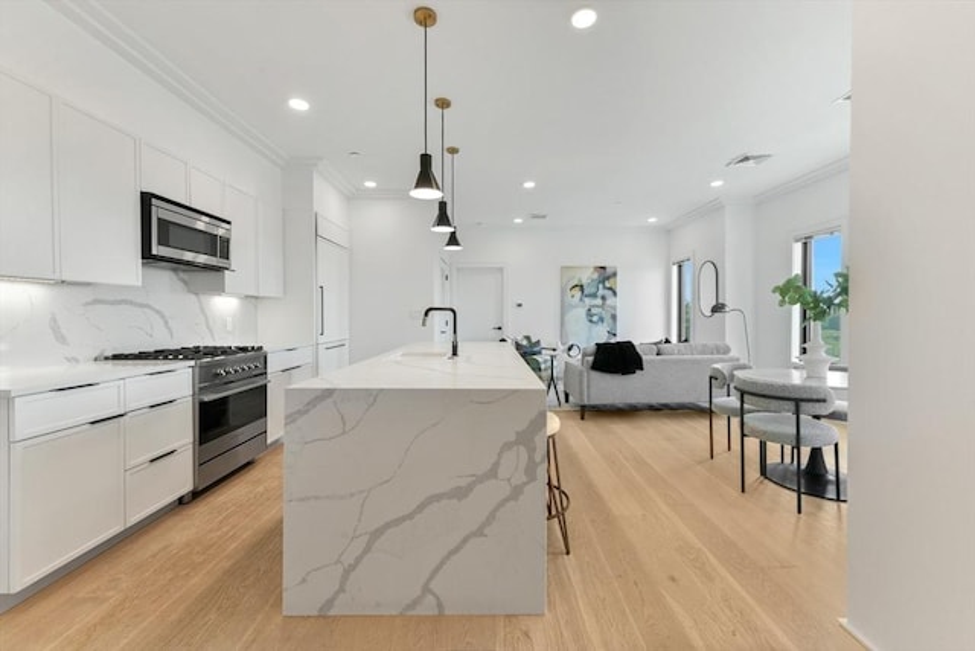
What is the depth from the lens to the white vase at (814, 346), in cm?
278.7
